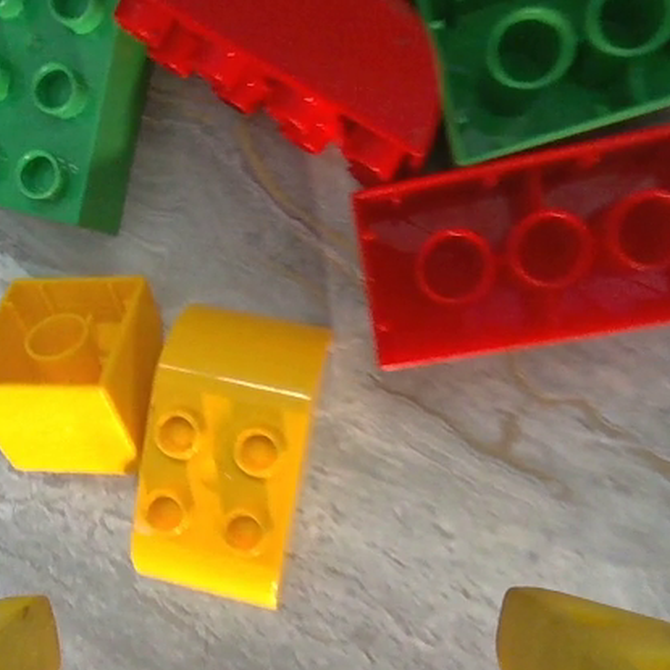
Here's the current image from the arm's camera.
Q: Moving the center of a region of interest from the yellow brick at pixel (234, 391) over to the red lego at pixel (627, 231), is the horizontal move to the right or left?
A: Right
Q: For a loop over y counting up from 0 in top-left-origin pixel coordinates, which is reached first, the green sloped brick at pixel (52, 78) or the yellow brick at pixel (234, 391)?
A: The green sloped brick
Q: If rows were numbered upward starting from the bottom edge, which of the yellow brick at pixel (234, 391) or the red lego at pixel (627, 231) would be in a lower-numbered row?
A: The yellow brick
Q: Which side of the green sloped brick at pixel (52, 78) is its far side from the gripper, right or left, as the camera sees it?
A: Left
